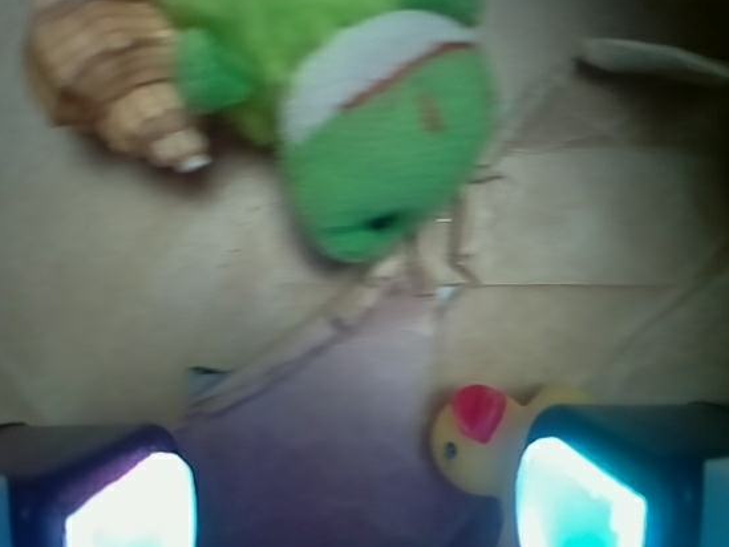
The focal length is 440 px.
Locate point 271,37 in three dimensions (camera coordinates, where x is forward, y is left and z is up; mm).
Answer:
(62, 13, 34)

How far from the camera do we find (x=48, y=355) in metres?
0.08

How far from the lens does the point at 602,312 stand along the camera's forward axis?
0.313ft

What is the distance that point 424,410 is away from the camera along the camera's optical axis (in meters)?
0.09

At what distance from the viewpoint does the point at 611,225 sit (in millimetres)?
97

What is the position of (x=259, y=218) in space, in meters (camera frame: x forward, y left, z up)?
(0.088, 0.021, 0.011)

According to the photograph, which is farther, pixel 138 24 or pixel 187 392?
pixel 187 392

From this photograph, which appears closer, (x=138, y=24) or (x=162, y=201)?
(x=138, y=24)

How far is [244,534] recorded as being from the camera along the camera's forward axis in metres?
0.09

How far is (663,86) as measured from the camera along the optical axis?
9.8 centimetres

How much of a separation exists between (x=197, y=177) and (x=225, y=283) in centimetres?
2.2

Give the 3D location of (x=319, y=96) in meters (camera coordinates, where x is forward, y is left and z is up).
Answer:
(0.063, 0.006, 0.025)

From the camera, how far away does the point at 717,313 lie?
0.321ft

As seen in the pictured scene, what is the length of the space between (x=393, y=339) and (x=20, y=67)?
0.310 feet

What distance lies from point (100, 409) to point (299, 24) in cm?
8.0

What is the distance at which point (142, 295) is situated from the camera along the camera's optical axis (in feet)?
0.28

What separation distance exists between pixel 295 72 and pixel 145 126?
26mm

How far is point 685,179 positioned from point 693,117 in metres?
0.01

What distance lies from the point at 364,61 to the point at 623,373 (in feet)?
0.28

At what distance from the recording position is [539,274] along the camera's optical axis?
0.09 meters

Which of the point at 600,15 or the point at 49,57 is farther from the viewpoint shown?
the point at 600,15
